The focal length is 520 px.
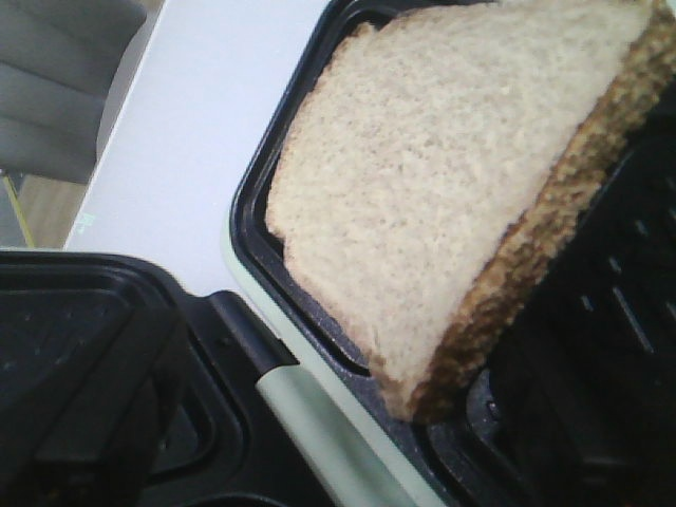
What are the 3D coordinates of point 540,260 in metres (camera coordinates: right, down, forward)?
(0.054, 0.008, 0.139)

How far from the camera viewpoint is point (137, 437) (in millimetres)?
81

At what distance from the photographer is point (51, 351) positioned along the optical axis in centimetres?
17.0

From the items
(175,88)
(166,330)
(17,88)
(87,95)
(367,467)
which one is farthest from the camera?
(87,95)

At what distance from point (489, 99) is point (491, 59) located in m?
0.01

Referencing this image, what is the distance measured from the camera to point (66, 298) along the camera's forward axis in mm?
197

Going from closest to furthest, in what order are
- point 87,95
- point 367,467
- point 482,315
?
1. point 482,315
2. point 367,467
3. point 87,95

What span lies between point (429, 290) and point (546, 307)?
3.3cm

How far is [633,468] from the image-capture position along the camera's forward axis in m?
0.07

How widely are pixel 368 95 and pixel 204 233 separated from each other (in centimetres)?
21.3

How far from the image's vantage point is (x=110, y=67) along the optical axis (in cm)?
127.2

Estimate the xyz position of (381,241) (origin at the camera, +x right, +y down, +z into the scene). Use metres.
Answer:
(0.014, 0.004, 0.169)

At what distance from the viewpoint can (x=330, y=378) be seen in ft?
0.62

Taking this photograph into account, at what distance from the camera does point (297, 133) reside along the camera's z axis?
0.21 m

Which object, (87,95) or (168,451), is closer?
(168,451)

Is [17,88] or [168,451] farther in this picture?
[17,88]

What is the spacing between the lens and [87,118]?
1270 millimetres

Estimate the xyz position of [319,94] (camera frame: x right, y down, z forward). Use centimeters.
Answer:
(-0.8, -5.4, 20.8)

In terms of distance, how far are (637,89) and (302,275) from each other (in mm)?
120

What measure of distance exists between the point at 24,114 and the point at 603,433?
4.462 ft

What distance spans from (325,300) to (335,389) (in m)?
0.03

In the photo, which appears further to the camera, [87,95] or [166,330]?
[87,95]

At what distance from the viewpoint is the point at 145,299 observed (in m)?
0.21
